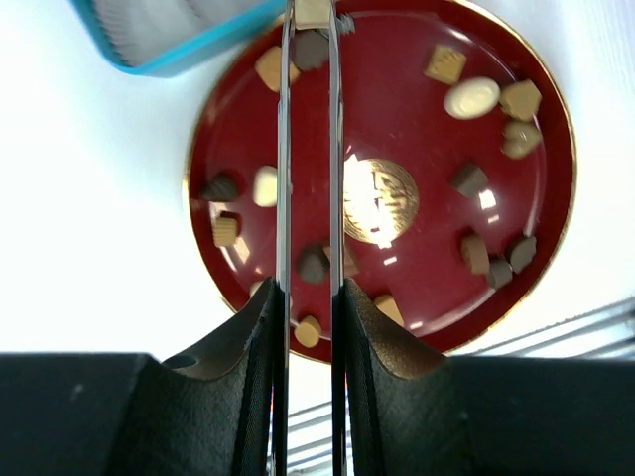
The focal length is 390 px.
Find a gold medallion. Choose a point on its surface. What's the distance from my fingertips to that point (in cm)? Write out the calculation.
Where the fingertips would meet: at (309, 287), depth ≈ 14.9 cm
Gold medallion: at (380, 190), depth ≈ 32.2 cm
Ahead = object depth − fingertip depth = 32.2 − 14.9 = 17.3 cm
Right of the fingertips ≈ 5.5 cm
Down from the fingertips ≈ -5.9 cm
Total distance = √(ahead² + right² + down²) = √(17.3² + 5.5² + (-5.9)²) = 19.1 cm
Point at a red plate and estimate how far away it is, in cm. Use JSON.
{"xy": [398, 123], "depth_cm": 30.3}
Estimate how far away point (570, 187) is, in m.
0.298
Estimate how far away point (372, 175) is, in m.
0.317
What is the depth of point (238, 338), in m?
0.089
